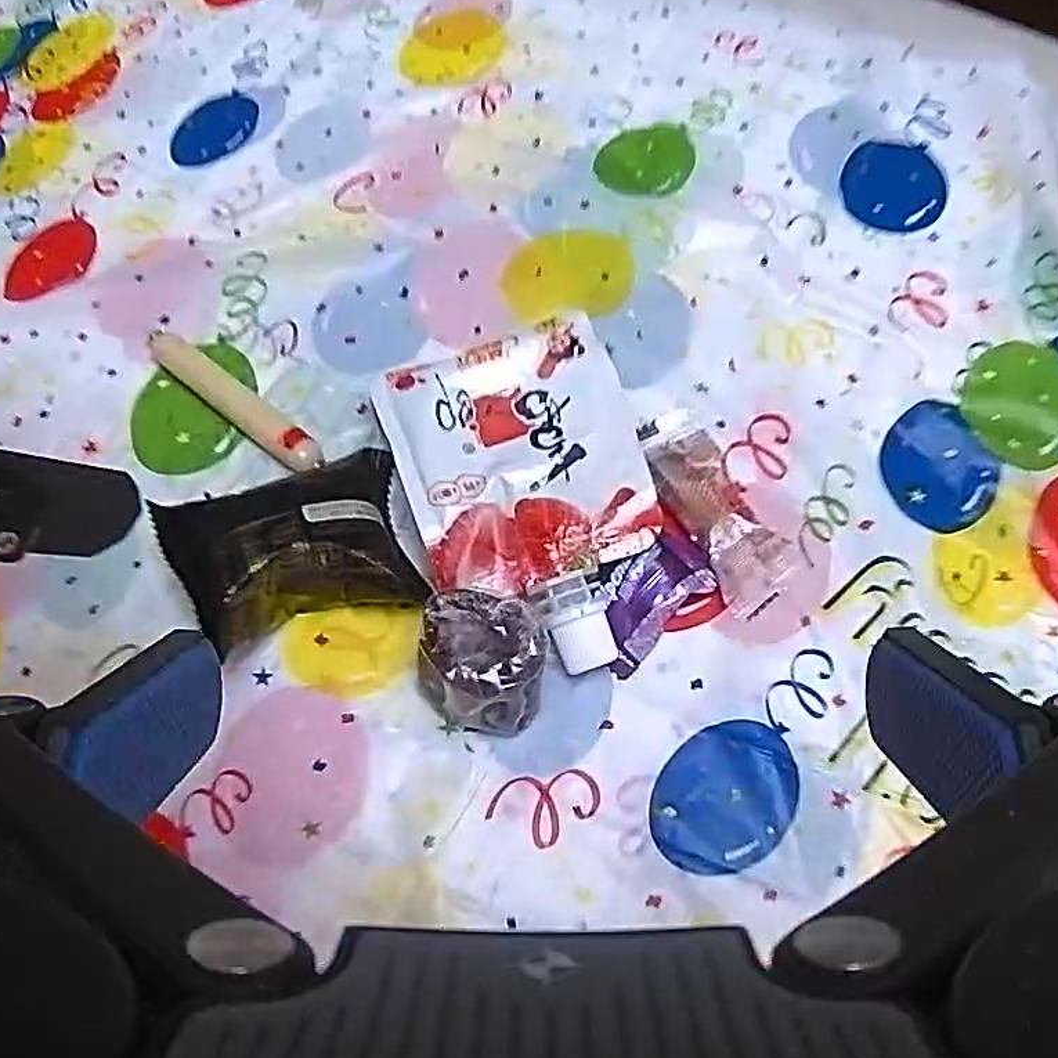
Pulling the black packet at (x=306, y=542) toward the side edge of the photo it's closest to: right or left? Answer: left
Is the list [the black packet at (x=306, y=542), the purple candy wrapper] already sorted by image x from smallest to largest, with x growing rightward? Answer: yes
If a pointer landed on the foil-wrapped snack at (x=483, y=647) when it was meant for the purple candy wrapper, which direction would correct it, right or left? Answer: right
